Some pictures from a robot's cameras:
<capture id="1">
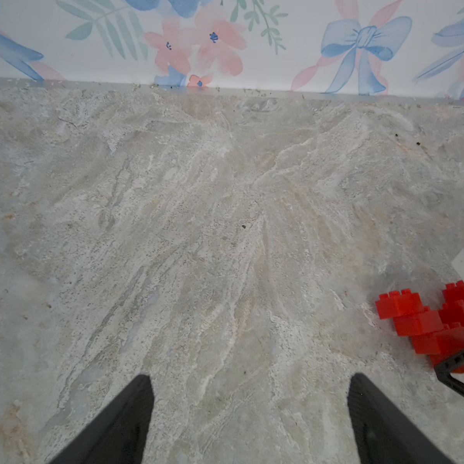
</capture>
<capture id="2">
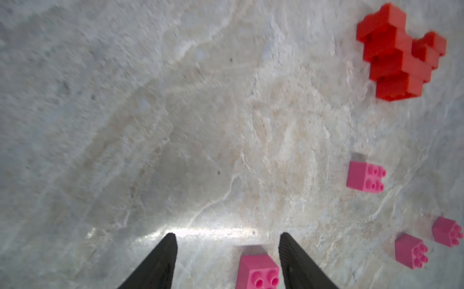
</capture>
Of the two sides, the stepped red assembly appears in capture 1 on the right.
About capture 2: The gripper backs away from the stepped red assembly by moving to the left.
